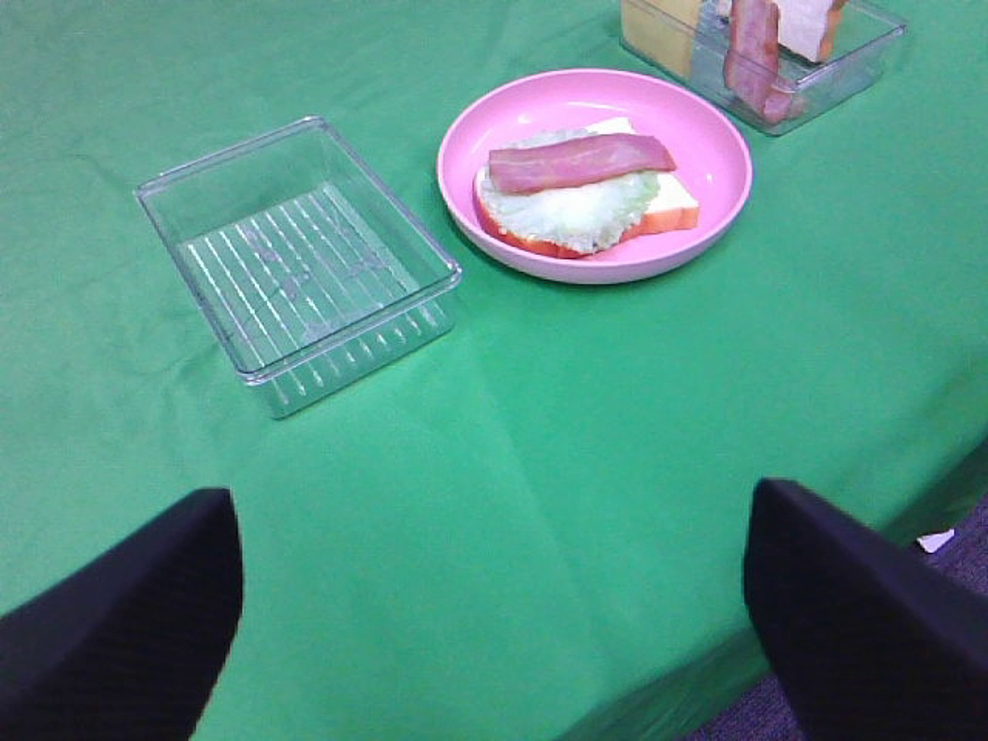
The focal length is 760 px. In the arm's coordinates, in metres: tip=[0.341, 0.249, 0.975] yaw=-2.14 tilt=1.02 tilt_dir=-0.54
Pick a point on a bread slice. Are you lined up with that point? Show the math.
Bread slice: pixel (673, 209)
Where the gripper would land if lowered vertically: below the picture
Gap right in the picture ≈ 0.115 m
Gap up in the picture ≈ 0.322 m
Picture right, in the arm's axes = (cos(yaw), sin(yaw)) = (cos(-2.14), sin(-2.14)) = (-0.539, -0.842)
Picture up, in the arm's axes = (-sin(yaw), cos(yaw)) = (0.842, -0.539)
Move = gap right × picture right + gap up × picture up = 0.115 × (-0.539, -0.842) + 0.322 × (0.842, -0.539) = (0.209, -0.270) m
Target = tip + move = (0.341, 0.249) + (0.209, -0.270) = (0.550, -0.021) m
Distance to move = √(0.209² + (-0.270)²) = 0.341 m
Lined up (within 0.02 m)? 0.341 ≥ 0.02, so no
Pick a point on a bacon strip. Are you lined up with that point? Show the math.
Bacon strip: pixel (581, 161)
Where the gripper would land if lowered vertically: below the picture
Gap right in the picture ≈ 0.057 m
Gap up in the picture ≈ 0.362 m
Picture right, in the arm's axes = (cos(yaw), sin(yaw)) = (cos(-2.14), sin(-2.14)) = (-0.539, -0.842)
Picture up, in the arm's axes = (-sin(yaw), cos(yaw)) = (0.842, -0.539)
Move = gap right × picture right + gap up × picture up = 0.057 × (-0.539, -0.842) + 0.362 × (0.842, -0.539) = (0.274, -0.243) m
Target = tip + move = (0.341, 0.249) + (0.274, -0.243) = (0.615, 0.006) m
Distance to move = √(0.274² + (-0.243)²) = 0.366 m
Lined up (within 0.02 m)? 0.366 ≥ 0.02, so no
